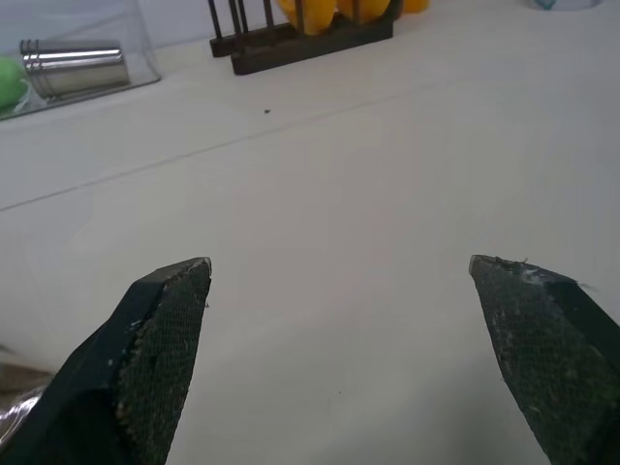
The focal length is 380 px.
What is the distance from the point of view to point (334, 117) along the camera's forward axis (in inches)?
11.93

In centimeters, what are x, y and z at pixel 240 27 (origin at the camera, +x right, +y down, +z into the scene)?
(-8.9, -26.4, 48.5)

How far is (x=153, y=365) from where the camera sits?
67 mm

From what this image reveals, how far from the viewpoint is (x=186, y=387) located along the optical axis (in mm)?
84

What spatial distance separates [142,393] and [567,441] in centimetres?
7.2

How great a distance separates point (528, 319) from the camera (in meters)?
0.076

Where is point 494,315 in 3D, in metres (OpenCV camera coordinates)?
(0.043, 0.019, 0.089)

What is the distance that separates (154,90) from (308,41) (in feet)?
0.599

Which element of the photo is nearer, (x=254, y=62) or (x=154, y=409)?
(x=154, y=409)

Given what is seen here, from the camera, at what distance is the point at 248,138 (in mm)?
292

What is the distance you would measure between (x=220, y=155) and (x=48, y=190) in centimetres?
12.1

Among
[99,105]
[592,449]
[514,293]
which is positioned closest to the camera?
[592,449]

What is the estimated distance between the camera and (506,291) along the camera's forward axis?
0.280ft

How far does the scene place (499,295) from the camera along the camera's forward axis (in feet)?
0.289

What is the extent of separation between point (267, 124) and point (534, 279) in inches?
10.32

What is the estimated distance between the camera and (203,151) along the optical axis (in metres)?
0.283

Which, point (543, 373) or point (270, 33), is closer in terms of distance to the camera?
point (543, 373)

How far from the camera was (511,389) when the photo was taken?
82mm

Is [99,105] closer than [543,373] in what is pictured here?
No

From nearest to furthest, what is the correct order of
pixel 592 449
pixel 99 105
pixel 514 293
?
pixel 592 449 → pixel 514 293 → pixel 99 105

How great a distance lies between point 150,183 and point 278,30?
1.035 ft

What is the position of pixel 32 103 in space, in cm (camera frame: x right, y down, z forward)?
(-30.7, -14.5, 41.8)

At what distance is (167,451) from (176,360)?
0.017 meters
